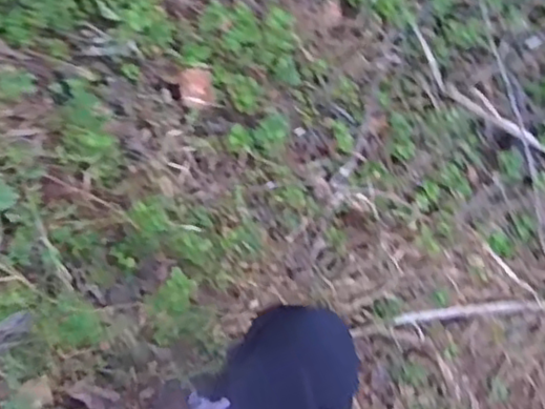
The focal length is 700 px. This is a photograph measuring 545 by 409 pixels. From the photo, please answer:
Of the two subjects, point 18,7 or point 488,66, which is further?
point 488,66

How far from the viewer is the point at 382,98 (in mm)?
1732

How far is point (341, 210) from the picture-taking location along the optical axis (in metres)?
1.60

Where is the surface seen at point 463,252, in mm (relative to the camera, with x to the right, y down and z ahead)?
(448, 113, 1630)

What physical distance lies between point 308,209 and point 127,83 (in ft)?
1.58

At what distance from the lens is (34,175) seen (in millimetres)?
1182

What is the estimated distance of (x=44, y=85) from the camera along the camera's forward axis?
142.1 cm

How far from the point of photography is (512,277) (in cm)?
163.5

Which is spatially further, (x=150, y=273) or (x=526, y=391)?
(x=526, y=391)

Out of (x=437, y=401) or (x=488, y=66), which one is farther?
(x=488, y=66)

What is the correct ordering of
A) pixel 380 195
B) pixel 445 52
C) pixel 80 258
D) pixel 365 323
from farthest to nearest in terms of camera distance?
pixel 445 52, pixel 380 195, pixel 365 323, pixel 80 258

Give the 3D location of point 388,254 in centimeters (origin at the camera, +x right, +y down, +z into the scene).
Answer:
(26.0, 11.3, 157.0)

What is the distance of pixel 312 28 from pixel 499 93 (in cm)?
53.8

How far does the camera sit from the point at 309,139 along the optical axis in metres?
1.67

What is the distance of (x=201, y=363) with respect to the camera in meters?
1.29

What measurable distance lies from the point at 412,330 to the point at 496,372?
235 millimetres

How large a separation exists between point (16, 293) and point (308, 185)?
685mm

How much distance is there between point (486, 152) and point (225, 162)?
70.0 centimetres

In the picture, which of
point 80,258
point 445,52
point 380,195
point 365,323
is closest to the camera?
point 80,258

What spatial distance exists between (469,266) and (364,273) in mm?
275

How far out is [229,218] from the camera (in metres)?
1.53

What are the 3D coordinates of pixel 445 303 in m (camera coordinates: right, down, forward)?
(0.390, 0.222, 1.570)

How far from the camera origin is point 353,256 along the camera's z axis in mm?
1558
